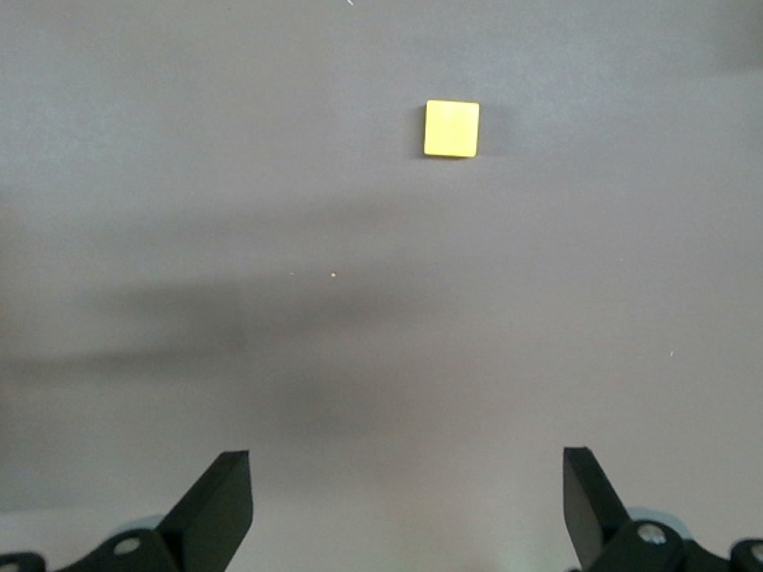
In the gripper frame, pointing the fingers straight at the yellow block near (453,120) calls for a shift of 2.5 centimetres to the right and 15.7 centimetres up.
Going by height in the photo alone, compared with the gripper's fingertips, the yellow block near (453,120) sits higher.
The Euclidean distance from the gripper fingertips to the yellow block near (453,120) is 39.2 centimetres.
